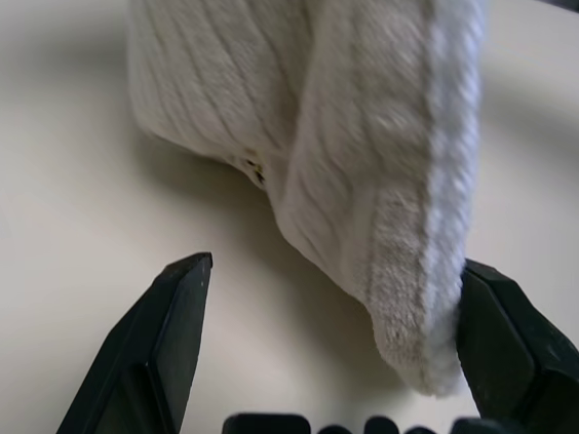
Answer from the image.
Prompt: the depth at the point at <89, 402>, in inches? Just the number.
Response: 2.6

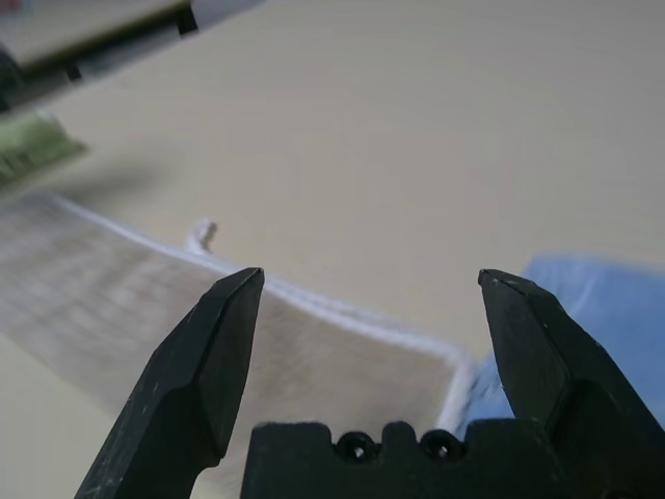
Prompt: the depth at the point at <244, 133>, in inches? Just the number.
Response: 19.7

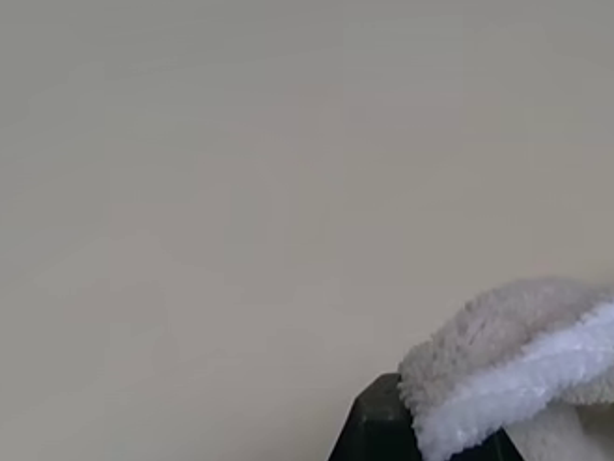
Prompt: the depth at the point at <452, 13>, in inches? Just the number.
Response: 19.1

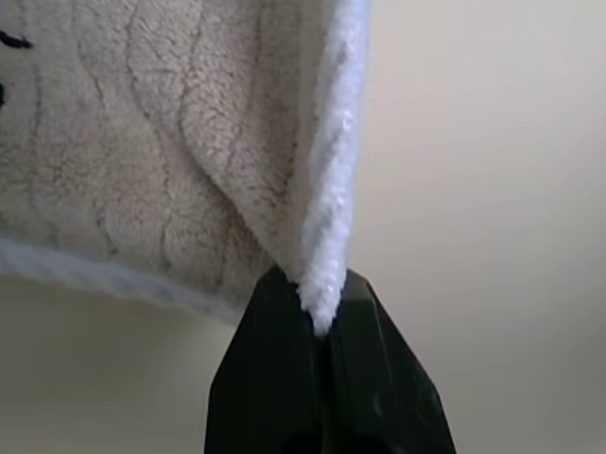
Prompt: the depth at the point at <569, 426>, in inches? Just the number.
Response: 8.5

